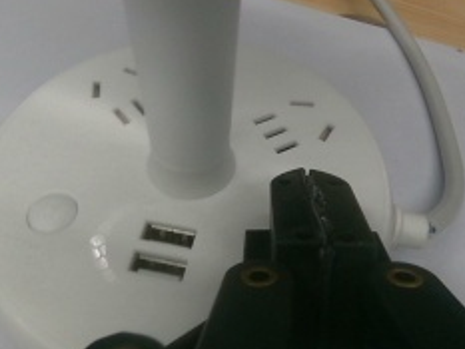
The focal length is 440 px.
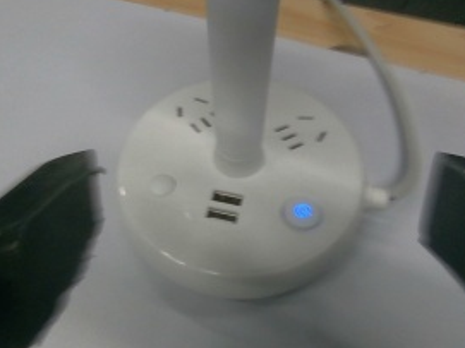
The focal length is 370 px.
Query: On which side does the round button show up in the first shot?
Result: left
